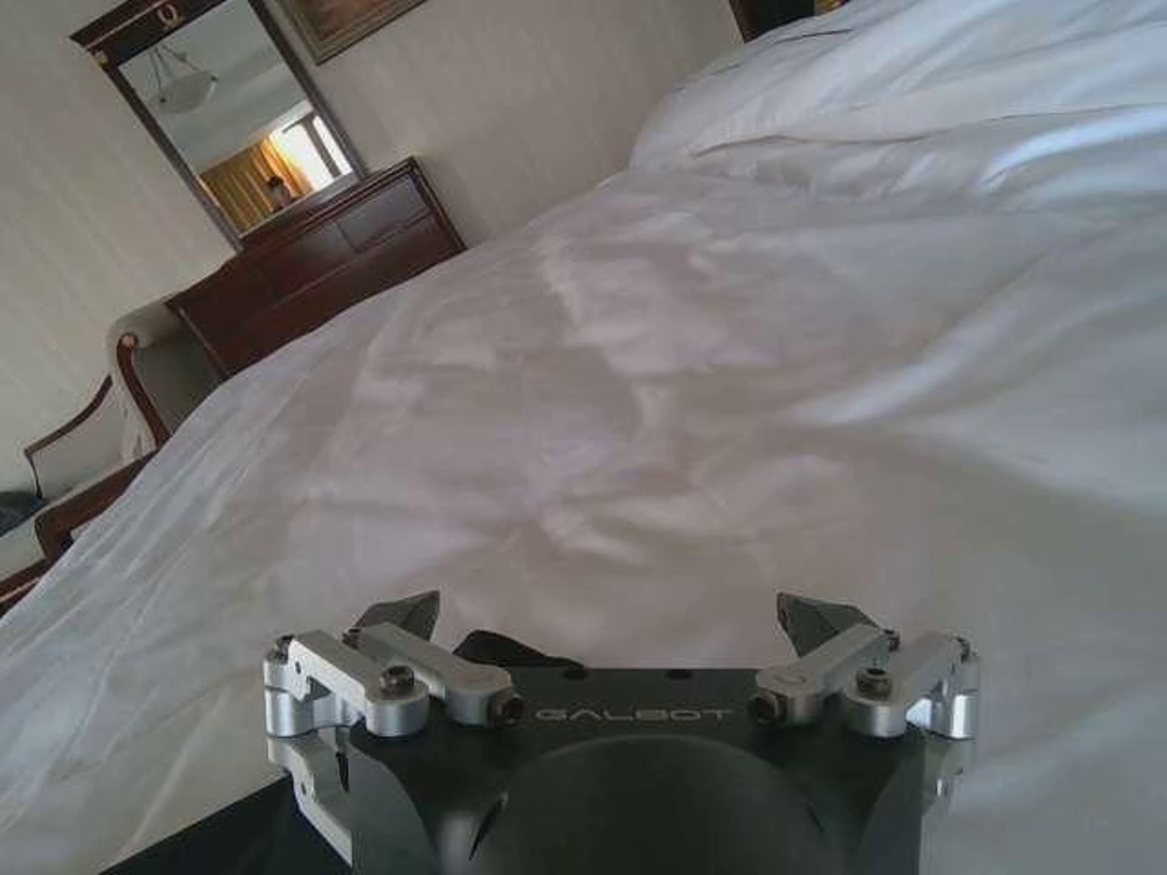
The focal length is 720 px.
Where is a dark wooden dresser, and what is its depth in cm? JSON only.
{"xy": [371, 237], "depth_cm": 288.6}
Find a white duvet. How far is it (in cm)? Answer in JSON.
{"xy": [841, 350], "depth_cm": 38.6}
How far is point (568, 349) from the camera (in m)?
0.60
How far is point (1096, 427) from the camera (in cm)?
23.9
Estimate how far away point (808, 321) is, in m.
0.43
